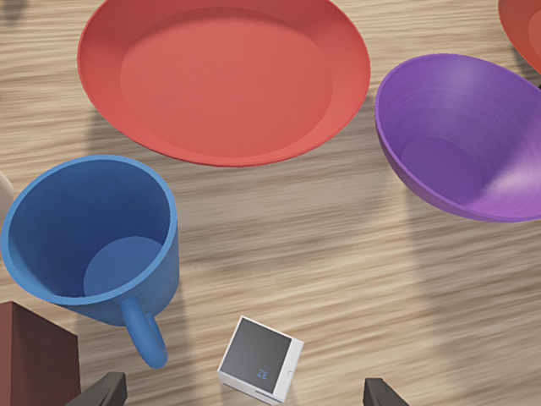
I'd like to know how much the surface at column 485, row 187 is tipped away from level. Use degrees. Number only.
45
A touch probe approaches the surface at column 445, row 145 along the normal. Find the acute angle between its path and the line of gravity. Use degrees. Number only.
0
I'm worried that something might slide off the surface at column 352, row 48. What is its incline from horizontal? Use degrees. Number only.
53
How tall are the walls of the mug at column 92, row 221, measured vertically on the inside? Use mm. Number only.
84
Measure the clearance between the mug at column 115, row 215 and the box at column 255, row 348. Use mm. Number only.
27
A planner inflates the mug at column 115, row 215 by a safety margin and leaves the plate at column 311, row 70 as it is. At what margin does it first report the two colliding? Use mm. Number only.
45
